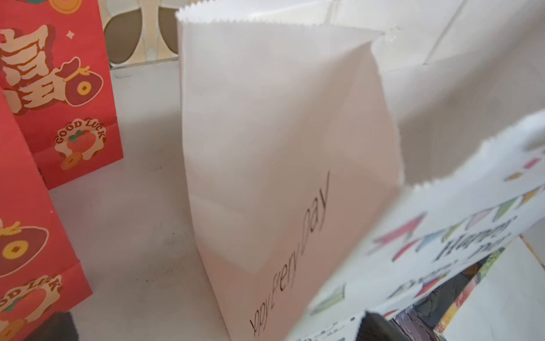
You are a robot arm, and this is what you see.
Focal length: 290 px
What's the z-distance of the spot at pixel (529, 318) from the camera?
Roughly 15.8 inches.
Estimate how far from the lens the spot at pixel (445, 243) is.
It's about 6.0 inches away.
From where this photo was taken, how far away is the spot at pixel (160, 314)?
The camera is 10.7 inches from the spot at pixel (160, 314).
